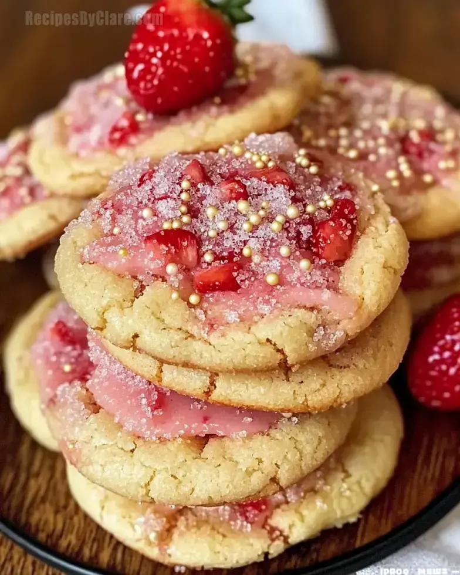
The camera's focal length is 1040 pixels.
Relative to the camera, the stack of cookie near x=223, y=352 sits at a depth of 233 millimetres.
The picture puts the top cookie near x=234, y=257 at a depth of 243 millimetres.
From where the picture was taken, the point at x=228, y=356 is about 233 millimetres away.
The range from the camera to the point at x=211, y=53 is 285 millimetres.
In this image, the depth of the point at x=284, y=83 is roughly 299 millimetres.
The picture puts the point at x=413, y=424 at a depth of 290 millimetres.
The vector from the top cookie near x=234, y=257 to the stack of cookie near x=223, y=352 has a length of 24 millimetres.
